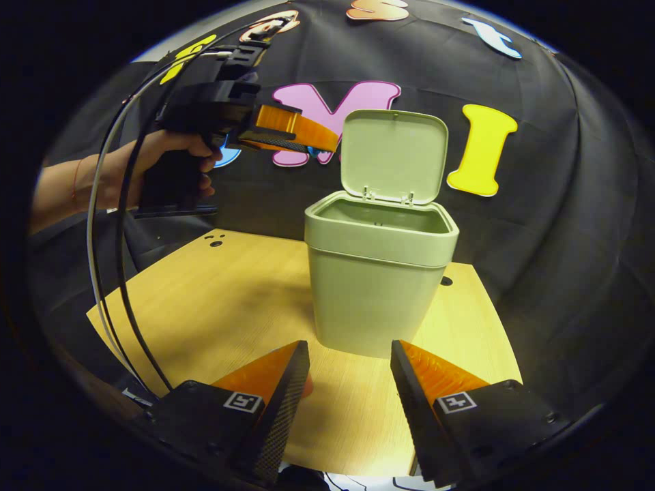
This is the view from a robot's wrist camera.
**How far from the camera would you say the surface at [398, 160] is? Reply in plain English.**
The surface at [398, 160] is at a depth of 0.345 meters.

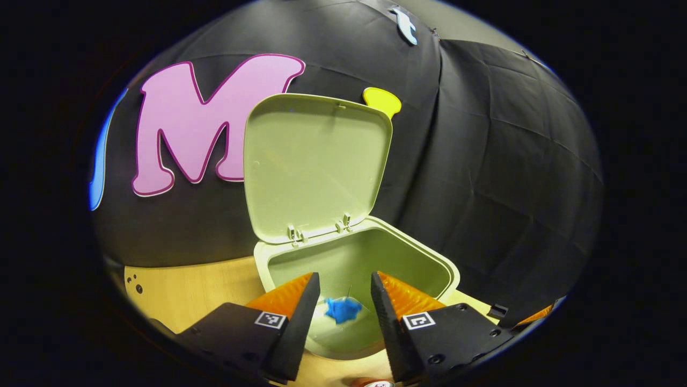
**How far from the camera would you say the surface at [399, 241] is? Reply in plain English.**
The surface at [399, 241] is at a depth of 0.233 meters.

